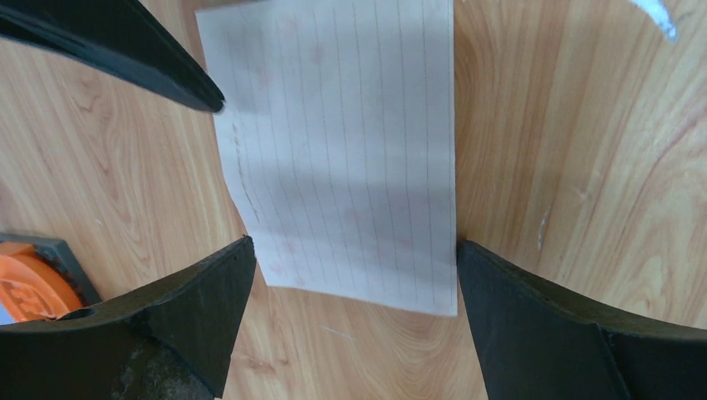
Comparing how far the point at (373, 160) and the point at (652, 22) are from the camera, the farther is the point at (373, 160).
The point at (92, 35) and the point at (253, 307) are 190 mm apart.
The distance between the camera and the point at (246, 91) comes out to 159 mm.
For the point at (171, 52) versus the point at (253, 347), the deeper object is the point at (253, 347).
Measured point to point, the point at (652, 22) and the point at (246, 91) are 143 mm apart.
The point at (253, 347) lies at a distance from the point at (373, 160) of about 184 mm.
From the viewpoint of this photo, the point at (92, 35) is 77 mm away.
